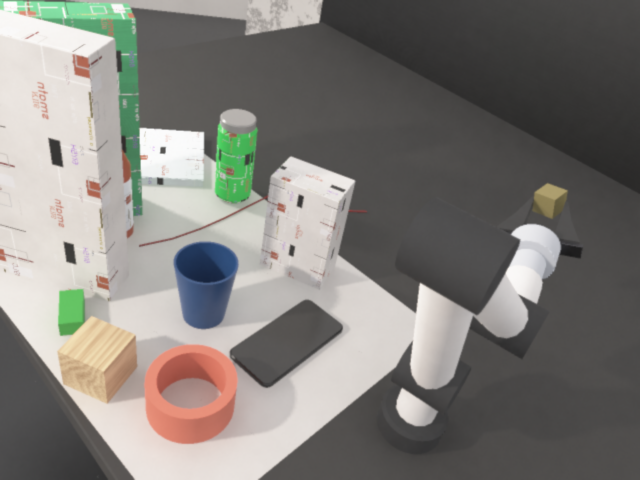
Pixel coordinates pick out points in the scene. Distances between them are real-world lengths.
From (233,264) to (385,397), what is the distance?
9.89 inches

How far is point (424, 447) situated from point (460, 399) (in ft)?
0.353

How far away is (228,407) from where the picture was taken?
651 mm

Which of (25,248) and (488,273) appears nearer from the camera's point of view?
(488,273)

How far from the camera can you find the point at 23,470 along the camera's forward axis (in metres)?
1.253

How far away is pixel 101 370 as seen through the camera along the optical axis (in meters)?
0.636

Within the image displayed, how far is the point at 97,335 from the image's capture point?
671 millimetres

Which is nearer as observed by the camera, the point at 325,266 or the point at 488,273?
the point at 488,273

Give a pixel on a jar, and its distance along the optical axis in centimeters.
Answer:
[235,155], 93.2 centimeters

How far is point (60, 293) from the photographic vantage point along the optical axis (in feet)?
2.481

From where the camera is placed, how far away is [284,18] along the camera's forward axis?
2.445 meters

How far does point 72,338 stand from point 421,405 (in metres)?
0.395

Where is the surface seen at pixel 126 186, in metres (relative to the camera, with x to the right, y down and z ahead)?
(-0.272, -0.075, 0.834)

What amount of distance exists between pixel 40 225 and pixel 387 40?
1.135m

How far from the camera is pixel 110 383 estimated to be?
662 millimetres

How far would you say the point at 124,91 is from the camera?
2.611ft

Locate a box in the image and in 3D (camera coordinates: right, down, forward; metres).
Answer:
(305, 221), at (-0.020, -0.025, 0.810)

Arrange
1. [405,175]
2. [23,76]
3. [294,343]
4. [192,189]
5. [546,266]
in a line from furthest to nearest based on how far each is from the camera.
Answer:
[405,175] > [192,189] > [294,343] > [546,266] > [23,76]

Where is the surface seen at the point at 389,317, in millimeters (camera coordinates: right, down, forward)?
(100, 111, 850)
